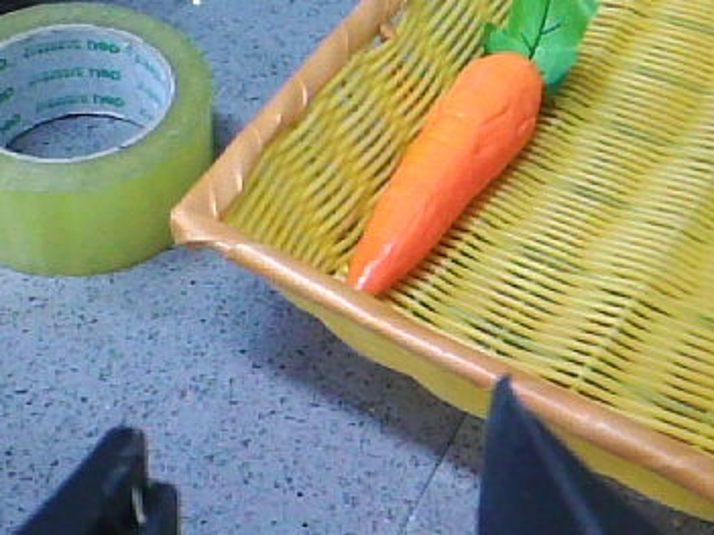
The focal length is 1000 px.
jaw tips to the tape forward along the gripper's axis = 241 mm.
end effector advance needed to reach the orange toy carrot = 280 mm.
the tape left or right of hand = Left.
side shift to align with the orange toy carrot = 63 mm right.
